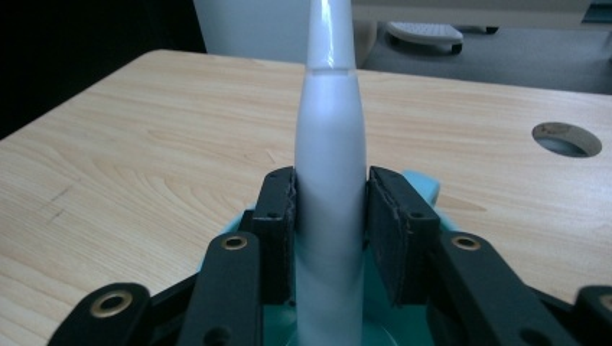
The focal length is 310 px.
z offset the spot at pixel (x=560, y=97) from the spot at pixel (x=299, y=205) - 0.219 meters
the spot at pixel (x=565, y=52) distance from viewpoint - 1.511 meters
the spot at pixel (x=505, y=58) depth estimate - 1.523 meters
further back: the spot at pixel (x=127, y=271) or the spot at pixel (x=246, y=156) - the spot at pixel (x=246, y=156)
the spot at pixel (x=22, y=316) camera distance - 0.198 meters
